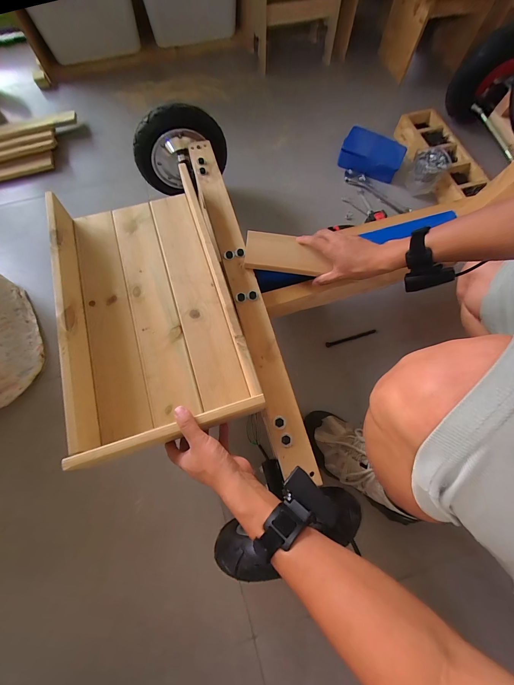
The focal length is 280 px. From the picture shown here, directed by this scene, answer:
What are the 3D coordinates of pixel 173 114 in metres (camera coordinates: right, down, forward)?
(-0.190, -0.520, 0.639)

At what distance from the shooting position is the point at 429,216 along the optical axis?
0.64 metres

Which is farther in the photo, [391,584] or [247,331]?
[247,331]

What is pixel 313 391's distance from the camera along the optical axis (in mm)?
682

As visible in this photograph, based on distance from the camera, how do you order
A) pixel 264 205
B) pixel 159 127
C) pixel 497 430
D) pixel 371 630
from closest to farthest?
pixel 497 430
pixel 371 630
pixel 159 127
pixel 264 205

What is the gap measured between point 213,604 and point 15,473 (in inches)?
20.05

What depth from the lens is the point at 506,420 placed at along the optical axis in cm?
16.2

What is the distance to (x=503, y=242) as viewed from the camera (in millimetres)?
356

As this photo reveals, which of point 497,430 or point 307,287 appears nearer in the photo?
point 497,430

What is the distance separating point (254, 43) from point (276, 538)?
1.50m

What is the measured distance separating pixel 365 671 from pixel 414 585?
16.85 inches

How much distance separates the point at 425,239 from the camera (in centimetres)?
41.4

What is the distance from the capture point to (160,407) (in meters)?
0.47

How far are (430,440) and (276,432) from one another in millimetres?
288

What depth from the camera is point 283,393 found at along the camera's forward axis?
0.47 m

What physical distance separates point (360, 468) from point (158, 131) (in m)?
0.88

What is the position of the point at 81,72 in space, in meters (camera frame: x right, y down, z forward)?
(-0.615, -0.948, 0.984)

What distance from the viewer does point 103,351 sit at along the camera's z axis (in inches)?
19.89

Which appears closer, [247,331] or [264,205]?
[247,331]

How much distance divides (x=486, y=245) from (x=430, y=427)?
0.32 m

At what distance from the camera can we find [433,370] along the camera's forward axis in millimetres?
200

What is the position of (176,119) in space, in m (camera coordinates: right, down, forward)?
(-0.188, -0.518, 0.653)

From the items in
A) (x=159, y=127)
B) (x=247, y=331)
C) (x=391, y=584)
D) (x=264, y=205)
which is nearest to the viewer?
(x=391, y=584)
